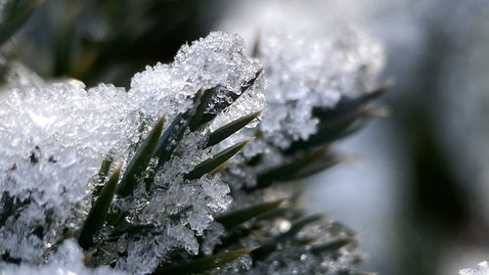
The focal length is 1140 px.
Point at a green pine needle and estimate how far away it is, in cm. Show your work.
Location: (99, 211)
Opposite edges: (82, 247), (119, 167)
Span in pixels = sqrt((119 - 82)^2 + (247 - 167)^2) = 88 px
True span: about 1.2 cm
Distance from the camera = focal length * true span / span in pixels = 1140 * 1.2 / 88 = 15.5 cm
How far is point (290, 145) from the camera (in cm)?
20.8
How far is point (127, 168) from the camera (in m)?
0.16
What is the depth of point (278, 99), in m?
0.20
